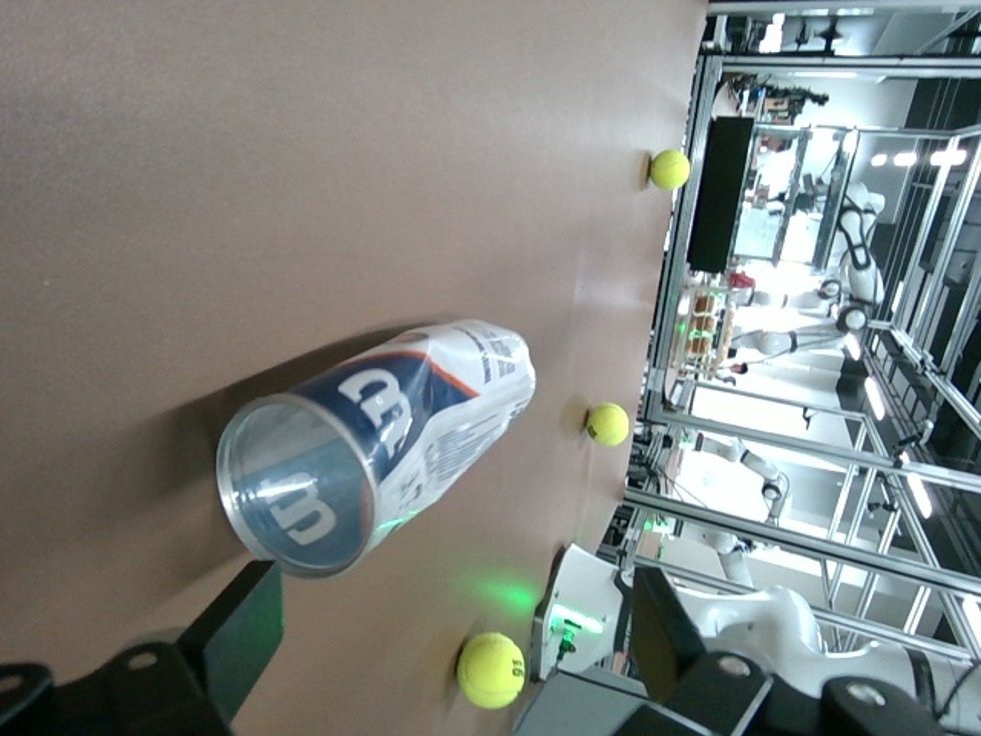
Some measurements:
how wide would u say the can is
Tell me briefly.
The breadth of the can is about 77 millimetres.
How far does the camera sit from the can? Tell me briefly.
The can has a depth from the camera of 242 millimetres.
I want to know how far the ball @ x=492, y=660 is from the can @ x=331, y=460. Tell me briefly.
The straight-line distance between the ball @ x=492, y=660 and the can @ x=331, y=460 is 399 millimetres.
